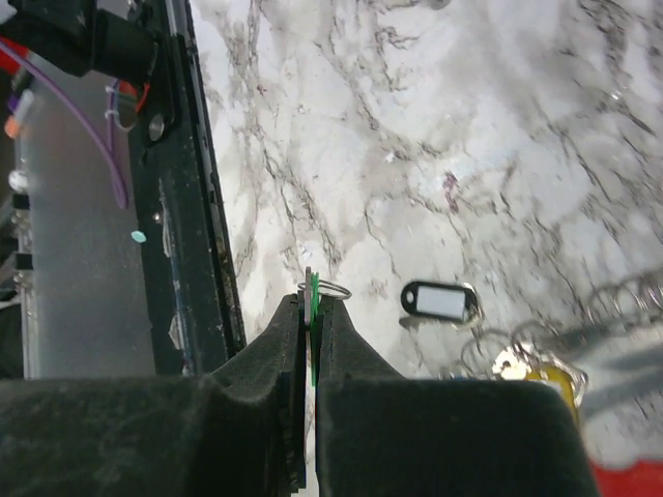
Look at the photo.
Query: the depth at pixel (420, 369), in mm? No need to be exact.
Result: 248 mm
Query: Give the depth of pixel (448, 35) relative to the camera. (Unit: mm) No need to be exact.
Result: 246 mm
Query: How far off is pixel (104, 320) from whoever took this picture, in mm? No need to be exact.
Result: 527 mm
